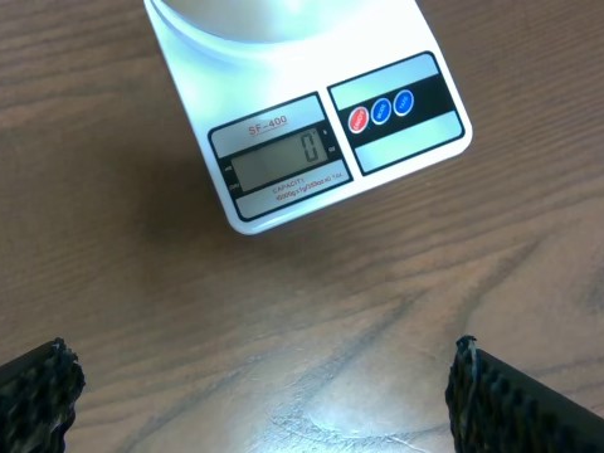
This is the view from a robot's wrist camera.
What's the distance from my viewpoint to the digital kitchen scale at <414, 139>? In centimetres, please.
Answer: 24.0
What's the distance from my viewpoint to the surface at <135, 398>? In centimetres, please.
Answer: 21.4
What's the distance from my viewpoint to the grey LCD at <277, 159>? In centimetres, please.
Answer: 22.7
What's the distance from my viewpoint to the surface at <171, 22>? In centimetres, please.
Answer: 21.9
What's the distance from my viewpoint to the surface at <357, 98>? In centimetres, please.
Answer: 23.7
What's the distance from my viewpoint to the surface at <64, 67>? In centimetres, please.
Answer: 24.3
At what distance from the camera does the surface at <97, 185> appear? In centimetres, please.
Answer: 23.2
